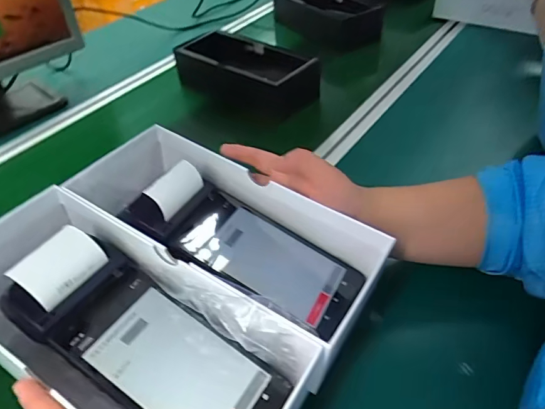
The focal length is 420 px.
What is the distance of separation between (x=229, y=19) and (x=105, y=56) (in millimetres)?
335

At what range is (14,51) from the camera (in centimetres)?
71.5

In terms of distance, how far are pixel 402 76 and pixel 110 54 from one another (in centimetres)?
71.7

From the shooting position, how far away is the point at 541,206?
371 millimetres

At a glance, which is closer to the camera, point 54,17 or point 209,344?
point 209,344

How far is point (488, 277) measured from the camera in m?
0.425

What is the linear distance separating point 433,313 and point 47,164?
64.2cm

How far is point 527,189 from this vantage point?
381 millimetres

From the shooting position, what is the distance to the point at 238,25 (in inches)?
44.35

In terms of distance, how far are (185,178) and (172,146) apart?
4.9 cm

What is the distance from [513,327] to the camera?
407 millimetres

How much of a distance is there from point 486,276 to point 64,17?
2.592ft

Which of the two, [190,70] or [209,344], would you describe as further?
[190,70]

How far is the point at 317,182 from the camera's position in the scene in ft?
1.183

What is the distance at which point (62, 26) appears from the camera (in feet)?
2.484

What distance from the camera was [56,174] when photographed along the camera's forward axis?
0.723 m

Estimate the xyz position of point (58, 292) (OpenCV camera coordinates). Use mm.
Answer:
(-153, 63, 299)

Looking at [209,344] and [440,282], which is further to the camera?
[440,282]

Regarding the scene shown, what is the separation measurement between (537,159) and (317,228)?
232 mm

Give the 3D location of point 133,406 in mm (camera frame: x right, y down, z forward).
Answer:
(-92, 134, 277)

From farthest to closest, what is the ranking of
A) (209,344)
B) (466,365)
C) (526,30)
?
(526,30) > (466,365) > (209,344)

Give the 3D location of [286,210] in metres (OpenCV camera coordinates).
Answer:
(0.013, 0.006, 0.389)

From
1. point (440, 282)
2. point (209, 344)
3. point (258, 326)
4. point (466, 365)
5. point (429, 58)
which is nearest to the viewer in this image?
point (258, 326)
